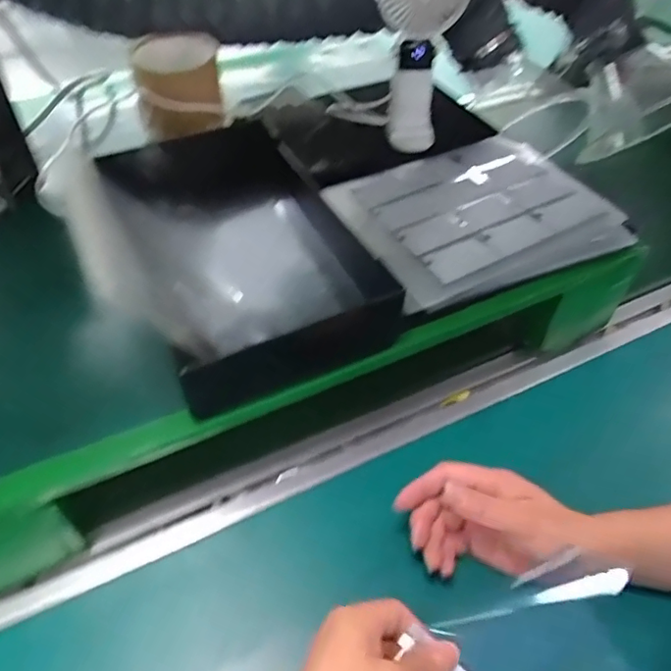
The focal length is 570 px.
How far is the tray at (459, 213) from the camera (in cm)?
49.1
